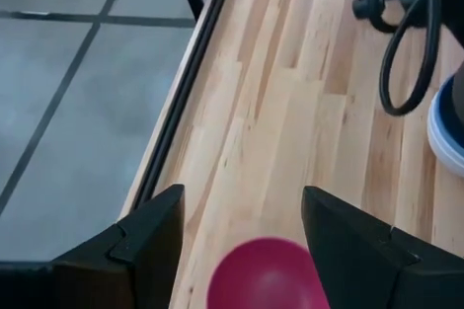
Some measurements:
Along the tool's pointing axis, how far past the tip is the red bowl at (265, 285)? Estimated 22.5 centimetres.
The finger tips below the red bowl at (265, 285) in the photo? No.
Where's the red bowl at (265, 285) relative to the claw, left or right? My answer: right.
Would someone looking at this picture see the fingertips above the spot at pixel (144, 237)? Yes.
